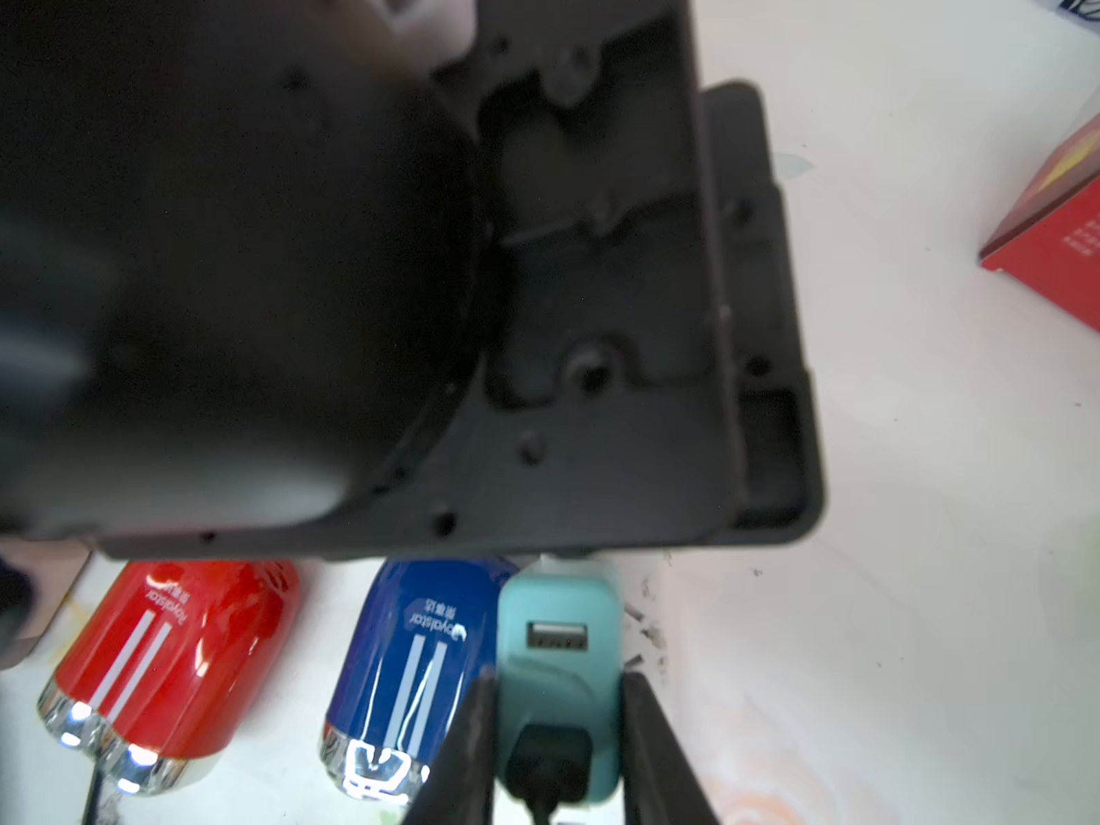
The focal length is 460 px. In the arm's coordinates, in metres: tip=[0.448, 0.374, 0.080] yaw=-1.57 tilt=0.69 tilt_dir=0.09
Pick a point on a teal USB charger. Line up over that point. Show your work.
Teal USB charger: at (562, 606)
Going straight down, the gripper lands at: (559, 695)
Error right in the image ≈ 0.001 m
Error up in the image ≈ 0.018 m
Image right, in the arm's axes = (cos(yaw), sin(yaw)) = (cos(-1.57), sin(-1.57)) = (0.001, -1.000)
Image up, in the arm's axes = (-sin(yaw), cos(yaw)) = (1.000, 0.001)
Move = error right · image right + error up · image up = 0.001 · (0.001, -1.000) + 0.018 · (1.000, 0.001) = (0.018, -0.001) m
Target = tip + move = (0.448, 0.374) + (0.018, -0.001) = (0.466, 0.373) m
Length of the move = √(0.018² + (-0.001)²) = 0.018 m
Lined up already (within 0.02 m)? 0.018 < 0.02, so yes
